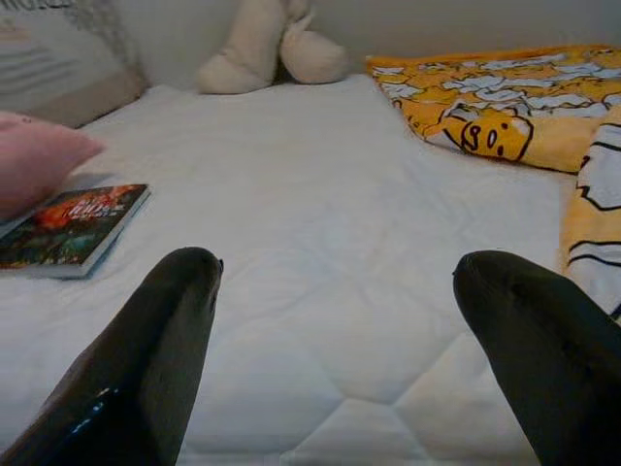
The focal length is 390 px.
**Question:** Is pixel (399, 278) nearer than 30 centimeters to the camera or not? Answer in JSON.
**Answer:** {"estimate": false}

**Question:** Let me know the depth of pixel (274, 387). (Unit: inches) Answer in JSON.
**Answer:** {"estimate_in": 12.1}

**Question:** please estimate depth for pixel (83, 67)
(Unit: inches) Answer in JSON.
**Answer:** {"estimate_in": 40.6}

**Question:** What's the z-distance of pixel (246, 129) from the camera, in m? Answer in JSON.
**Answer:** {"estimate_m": 0.837}

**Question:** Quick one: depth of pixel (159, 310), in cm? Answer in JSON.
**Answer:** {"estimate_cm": 7.0}

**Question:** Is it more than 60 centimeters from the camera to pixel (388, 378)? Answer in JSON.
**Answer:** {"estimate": false}

